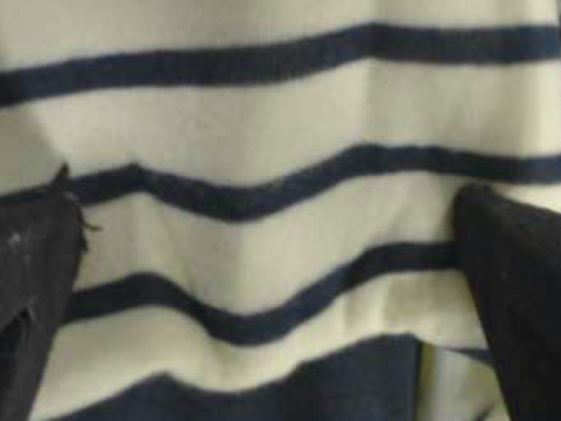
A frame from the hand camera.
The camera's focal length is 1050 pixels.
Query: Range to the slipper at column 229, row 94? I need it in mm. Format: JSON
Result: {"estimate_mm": 144}
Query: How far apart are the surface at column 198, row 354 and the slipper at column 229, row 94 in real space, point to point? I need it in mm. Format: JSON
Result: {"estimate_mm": 40}
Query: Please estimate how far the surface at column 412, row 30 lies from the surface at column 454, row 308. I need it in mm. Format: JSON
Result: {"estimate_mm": 46}
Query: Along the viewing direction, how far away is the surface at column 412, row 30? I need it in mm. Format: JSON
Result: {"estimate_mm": 144}
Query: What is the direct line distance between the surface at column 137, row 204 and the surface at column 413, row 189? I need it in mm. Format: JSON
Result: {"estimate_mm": 40}
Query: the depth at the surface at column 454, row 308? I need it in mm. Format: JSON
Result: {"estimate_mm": 165}
